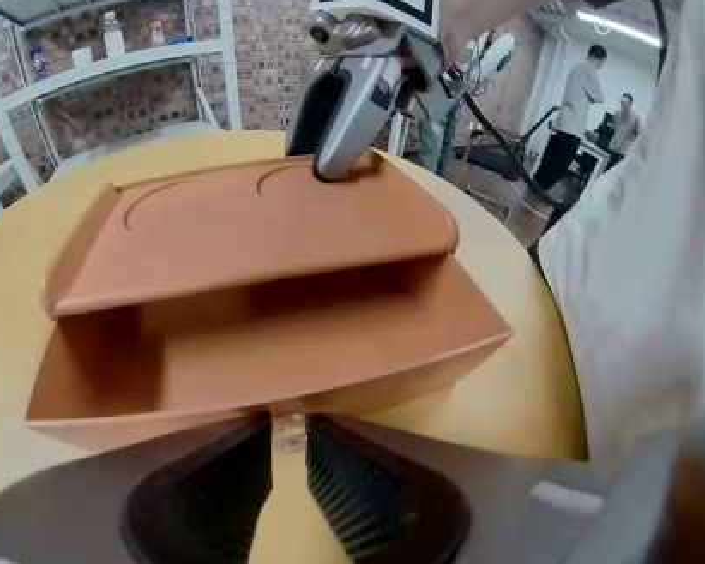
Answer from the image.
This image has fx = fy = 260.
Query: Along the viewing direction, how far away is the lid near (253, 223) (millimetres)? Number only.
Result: 148
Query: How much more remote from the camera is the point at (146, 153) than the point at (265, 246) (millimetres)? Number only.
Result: 326
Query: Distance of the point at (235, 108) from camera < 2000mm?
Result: Yes.
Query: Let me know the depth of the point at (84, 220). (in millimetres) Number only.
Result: 110
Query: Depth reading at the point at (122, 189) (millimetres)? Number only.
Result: 157
